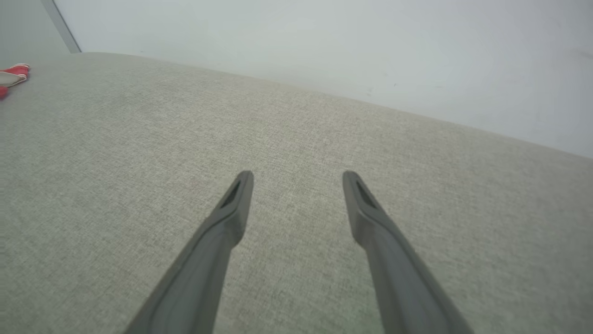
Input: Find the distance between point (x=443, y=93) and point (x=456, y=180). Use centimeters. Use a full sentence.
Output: The 3D distance between point (x=443, y=93) and point (x=456, y=180) comes to 28.0 cm.
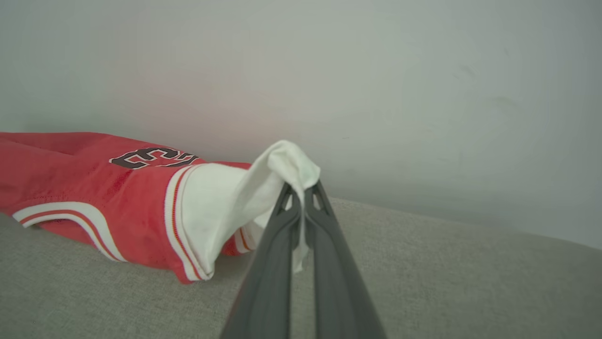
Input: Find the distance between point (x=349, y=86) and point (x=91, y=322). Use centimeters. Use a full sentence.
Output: The 3D distance between point (x=349, y=86) and point (x=91, y=322) comes to 32.1 cm.
